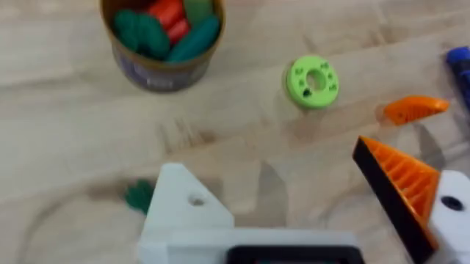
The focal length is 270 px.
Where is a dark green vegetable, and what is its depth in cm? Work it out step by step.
Pixel: (138, 196)
Edges: (134, 208), (144, 178)
Apparent size = sqrt((144 - 134)^2 + (208 - 178)^2) = 32 px
True size ≈ 3.9 cm
Distance = focal length * true size / apparent size = 270 * 3.9 / 32 = 32.9 cm
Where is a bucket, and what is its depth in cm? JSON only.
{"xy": [162, 37], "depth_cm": 31.2}
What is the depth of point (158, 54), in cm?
31.4
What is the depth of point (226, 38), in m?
0.431
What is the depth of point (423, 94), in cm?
52.3
